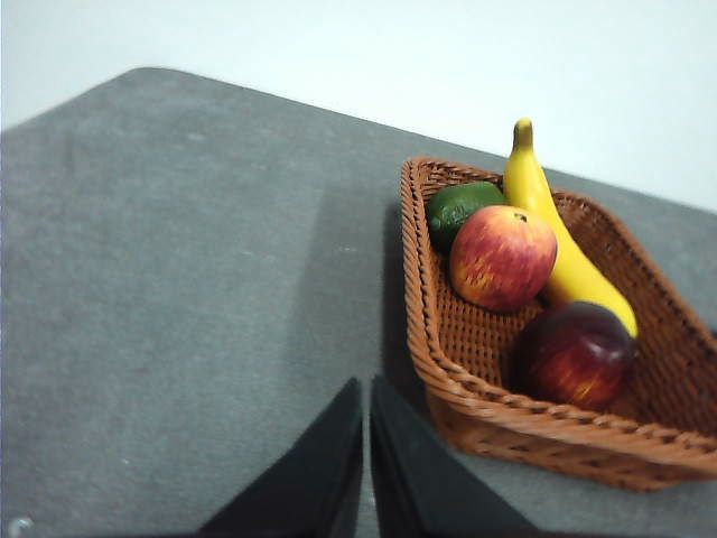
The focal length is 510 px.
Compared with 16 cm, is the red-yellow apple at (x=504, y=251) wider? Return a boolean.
false

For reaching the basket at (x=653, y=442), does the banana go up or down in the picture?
down

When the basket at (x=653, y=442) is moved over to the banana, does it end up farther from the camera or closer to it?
farther

